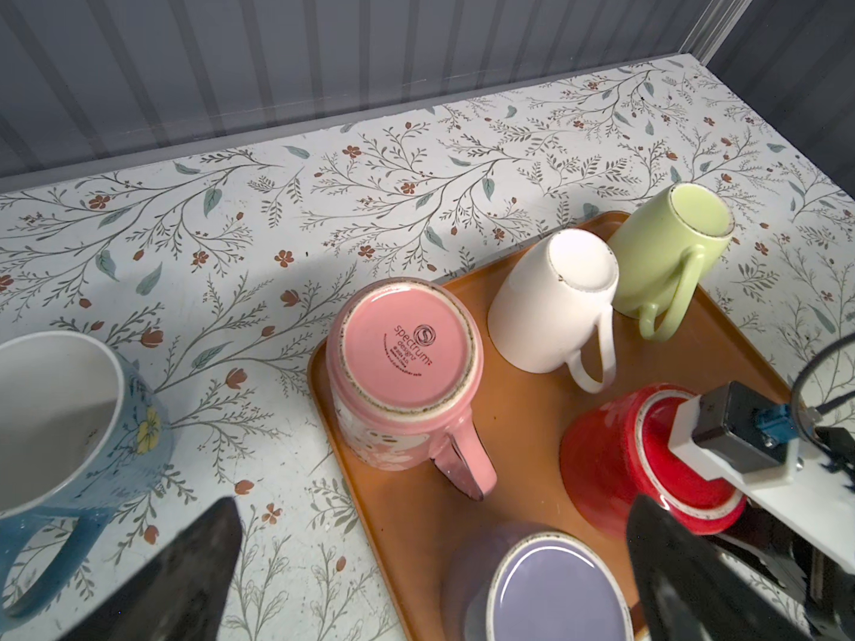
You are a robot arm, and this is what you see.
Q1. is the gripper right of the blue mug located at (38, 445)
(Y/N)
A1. Y

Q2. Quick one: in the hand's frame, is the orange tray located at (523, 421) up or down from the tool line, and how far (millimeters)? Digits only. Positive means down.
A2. 147

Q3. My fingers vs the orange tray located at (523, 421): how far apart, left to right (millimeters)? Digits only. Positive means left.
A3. -73

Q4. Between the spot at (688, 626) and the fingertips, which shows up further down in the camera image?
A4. the spot at (688, 626)

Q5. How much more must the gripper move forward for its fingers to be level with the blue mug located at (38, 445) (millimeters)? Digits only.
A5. 112

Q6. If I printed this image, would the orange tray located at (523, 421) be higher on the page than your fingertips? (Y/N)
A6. Y

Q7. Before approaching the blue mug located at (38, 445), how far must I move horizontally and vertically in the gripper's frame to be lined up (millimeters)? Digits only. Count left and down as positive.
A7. (235, 98)

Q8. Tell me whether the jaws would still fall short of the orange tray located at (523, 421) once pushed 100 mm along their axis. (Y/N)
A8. Y

